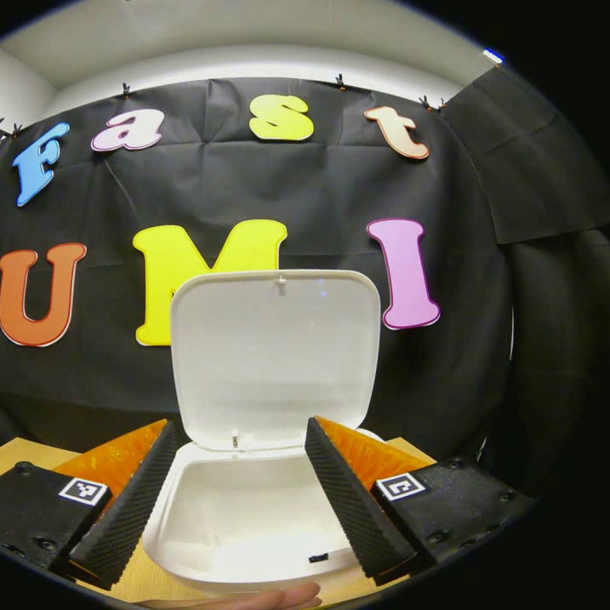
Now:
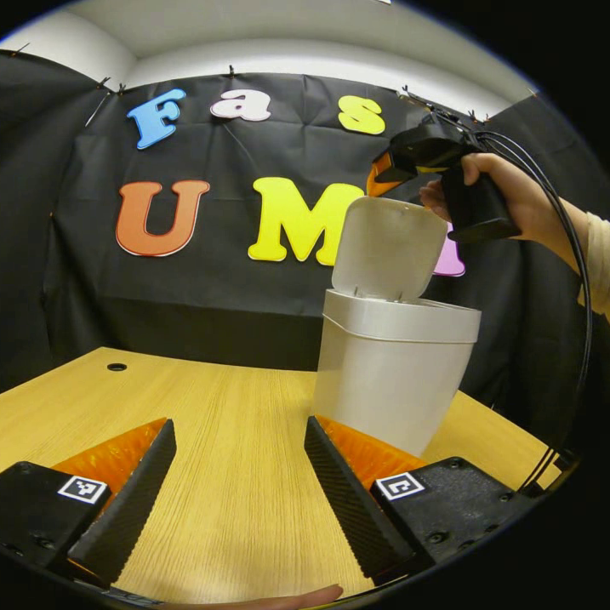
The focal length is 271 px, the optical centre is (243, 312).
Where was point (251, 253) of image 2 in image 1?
[140, 338]
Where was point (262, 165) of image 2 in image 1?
[145, 211]
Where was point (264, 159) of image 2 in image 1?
[148, 202]
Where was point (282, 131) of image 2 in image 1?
[173, 157]
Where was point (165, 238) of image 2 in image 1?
[44, 324]
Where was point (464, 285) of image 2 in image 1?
[440, 330]
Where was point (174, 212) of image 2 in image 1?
[50, 288]
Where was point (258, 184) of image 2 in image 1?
[139, 239]
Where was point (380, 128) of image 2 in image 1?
[307, 130]
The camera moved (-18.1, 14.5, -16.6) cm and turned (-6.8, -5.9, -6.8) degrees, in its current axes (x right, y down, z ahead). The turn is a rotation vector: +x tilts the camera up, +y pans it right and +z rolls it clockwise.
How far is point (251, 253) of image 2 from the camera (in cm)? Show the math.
Same point in image 1: (140, 338)
Lens distortion: too large to triangulate
Estimated depth ~ 70.1 cm
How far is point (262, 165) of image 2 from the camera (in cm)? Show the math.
Same point in image 1: (145, 211)
Lens distortion: too large to triangulate
Estimated depth ~ 68.9 cm
